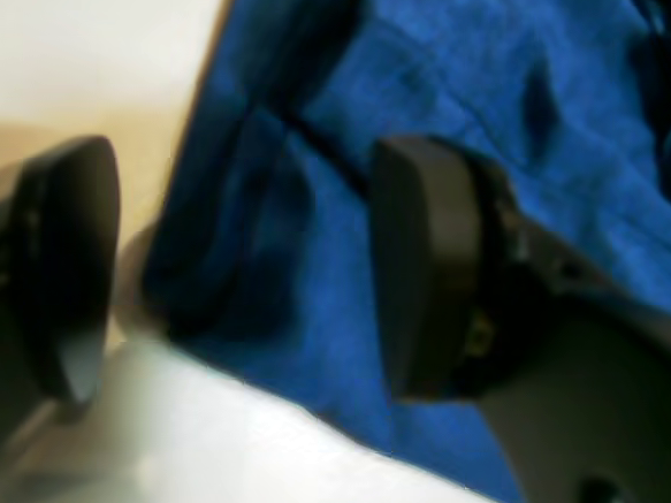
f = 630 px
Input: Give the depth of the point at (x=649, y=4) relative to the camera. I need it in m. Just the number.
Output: 0.190
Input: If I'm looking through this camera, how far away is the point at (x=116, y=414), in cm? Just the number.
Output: 11.8
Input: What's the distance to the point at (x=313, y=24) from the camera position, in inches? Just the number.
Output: 5.3
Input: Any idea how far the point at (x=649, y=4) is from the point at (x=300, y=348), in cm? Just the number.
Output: 14.6
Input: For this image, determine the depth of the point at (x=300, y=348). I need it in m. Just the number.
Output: 0.133
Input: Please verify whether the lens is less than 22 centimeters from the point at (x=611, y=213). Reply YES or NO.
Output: YES.
